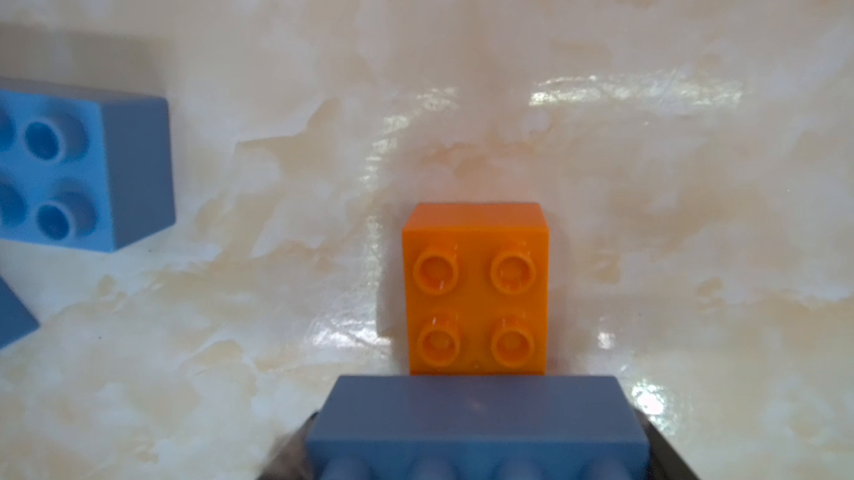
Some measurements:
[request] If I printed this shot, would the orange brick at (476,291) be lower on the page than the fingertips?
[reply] no
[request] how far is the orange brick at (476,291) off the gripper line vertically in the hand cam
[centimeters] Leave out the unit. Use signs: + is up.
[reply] 3.1
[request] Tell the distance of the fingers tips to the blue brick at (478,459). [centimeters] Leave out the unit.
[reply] 2.1
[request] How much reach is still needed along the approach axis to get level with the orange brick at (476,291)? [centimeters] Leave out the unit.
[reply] 1.3
